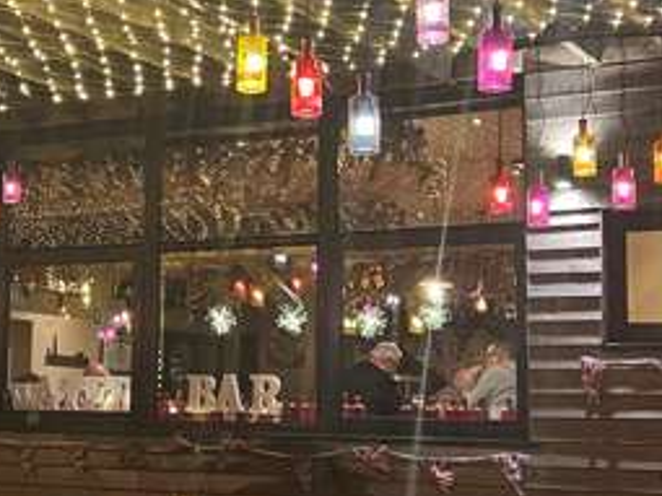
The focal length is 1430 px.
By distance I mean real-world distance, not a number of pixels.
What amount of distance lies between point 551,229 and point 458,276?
803 millimetres

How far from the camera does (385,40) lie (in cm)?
844

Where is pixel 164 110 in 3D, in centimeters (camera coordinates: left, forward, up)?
(113, 971, 94)

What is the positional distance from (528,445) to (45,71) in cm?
386

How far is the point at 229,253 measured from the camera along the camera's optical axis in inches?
372

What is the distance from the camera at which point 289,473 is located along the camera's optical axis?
28.7 feet

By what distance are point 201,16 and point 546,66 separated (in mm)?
2055

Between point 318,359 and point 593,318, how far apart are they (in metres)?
1.71

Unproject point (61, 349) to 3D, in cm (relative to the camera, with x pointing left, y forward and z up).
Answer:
(195, 1023, -74)

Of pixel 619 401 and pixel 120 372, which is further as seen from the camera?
pixel 120 372

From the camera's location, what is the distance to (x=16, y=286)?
10.1m

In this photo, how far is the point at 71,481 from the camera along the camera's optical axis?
930 cm

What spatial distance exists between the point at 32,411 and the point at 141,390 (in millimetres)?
938

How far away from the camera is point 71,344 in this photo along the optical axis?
10.2 metres

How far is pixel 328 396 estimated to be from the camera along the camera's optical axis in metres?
8.85

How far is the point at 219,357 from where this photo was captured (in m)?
9.65

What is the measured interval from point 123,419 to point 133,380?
0.88 ft

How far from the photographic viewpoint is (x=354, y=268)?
29.8ft

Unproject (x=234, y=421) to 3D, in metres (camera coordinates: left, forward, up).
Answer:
(0.61, 9.12, -1.11)

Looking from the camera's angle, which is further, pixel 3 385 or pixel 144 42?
pixel 3 385
